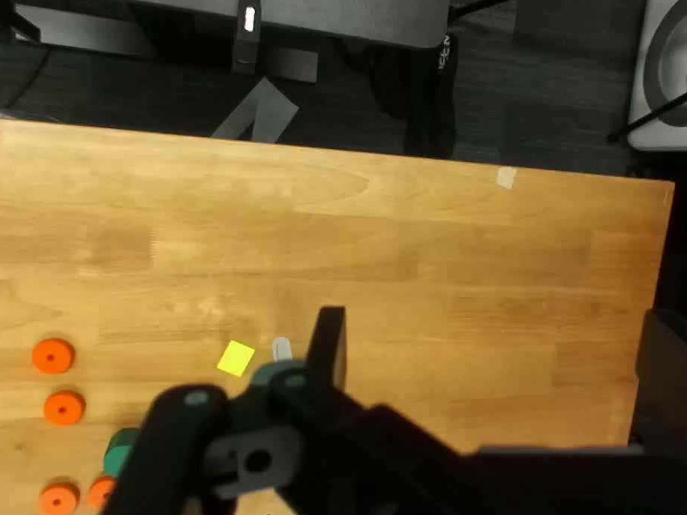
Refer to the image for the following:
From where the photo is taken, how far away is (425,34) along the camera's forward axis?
687 millimetres

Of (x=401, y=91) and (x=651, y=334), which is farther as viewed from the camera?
(x=401, y=91)

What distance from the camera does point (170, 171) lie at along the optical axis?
584 millimetres

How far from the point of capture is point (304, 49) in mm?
1359

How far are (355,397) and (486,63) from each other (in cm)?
110.9

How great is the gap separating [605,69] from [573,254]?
1.073 metres

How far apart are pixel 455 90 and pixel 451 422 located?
1.006 metres

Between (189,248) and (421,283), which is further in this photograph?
(421,283)

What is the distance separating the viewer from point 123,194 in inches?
22.79

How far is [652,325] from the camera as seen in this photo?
0.147 meters

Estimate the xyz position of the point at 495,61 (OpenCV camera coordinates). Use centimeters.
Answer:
(41.0, -52.8, 146.1)

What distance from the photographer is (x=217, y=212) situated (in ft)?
1.972

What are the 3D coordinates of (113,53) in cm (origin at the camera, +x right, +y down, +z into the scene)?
(-49.3, -44.1, 124.2)

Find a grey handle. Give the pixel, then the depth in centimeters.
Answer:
(283,348), 58.5 centimeters

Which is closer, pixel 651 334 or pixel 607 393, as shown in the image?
pixel 651 334

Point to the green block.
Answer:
[121,450]

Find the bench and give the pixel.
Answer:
(461,275)

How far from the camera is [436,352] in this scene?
68.5 centimetres

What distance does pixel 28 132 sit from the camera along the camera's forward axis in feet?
1.811

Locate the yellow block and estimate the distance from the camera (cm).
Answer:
(236, 358), 60.5 cm

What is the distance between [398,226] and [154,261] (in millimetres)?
270
